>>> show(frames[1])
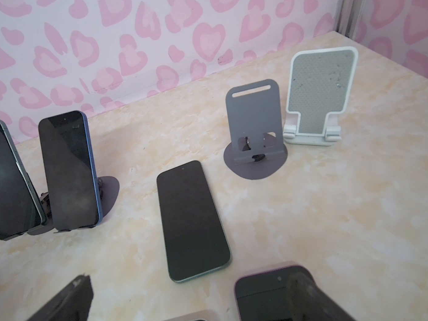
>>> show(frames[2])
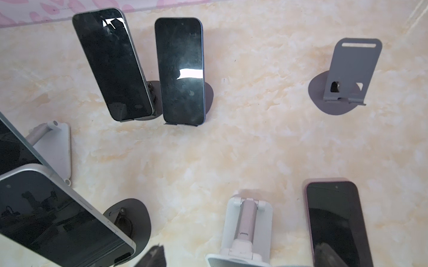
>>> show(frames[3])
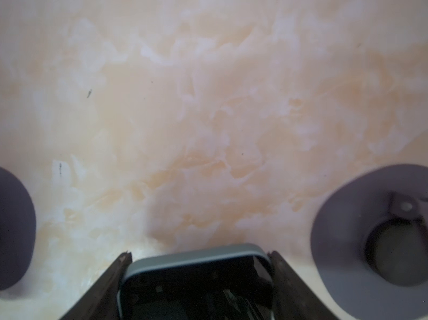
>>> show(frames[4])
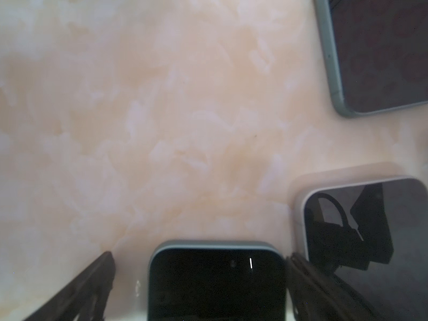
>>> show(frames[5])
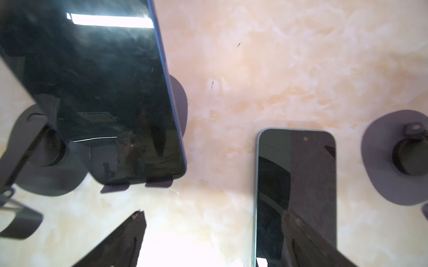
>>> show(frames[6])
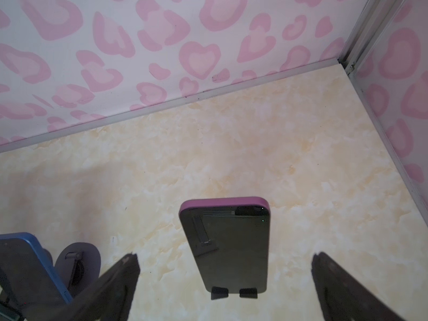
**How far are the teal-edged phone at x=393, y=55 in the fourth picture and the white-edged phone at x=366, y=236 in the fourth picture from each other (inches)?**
4

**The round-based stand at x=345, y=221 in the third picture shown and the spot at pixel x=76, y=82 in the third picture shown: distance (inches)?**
7

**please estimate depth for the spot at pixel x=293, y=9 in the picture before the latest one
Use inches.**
6

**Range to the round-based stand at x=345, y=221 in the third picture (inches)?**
4

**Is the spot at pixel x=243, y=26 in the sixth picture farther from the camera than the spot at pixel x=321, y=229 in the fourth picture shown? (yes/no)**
Yes

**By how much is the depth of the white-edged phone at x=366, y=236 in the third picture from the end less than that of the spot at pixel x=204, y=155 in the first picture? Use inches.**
9

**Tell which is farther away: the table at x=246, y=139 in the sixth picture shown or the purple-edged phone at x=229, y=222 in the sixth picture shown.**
table

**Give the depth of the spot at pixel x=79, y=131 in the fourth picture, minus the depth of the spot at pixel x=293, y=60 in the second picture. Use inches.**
-11

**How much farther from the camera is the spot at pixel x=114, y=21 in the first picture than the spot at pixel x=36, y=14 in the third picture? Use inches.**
12

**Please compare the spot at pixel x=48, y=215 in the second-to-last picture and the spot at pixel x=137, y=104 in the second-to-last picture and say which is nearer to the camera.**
spot at pixel x=137, y=104 in the second-to-last picture

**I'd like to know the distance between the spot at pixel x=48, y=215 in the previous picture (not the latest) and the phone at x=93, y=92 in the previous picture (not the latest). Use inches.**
6

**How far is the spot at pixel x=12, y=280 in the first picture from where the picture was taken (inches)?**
9

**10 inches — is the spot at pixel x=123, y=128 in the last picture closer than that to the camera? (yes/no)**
No

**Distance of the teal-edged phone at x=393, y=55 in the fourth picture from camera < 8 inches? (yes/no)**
Yes

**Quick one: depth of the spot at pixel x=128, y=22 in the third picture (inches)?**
4

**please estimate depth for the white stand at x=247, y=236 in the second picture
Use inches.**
8

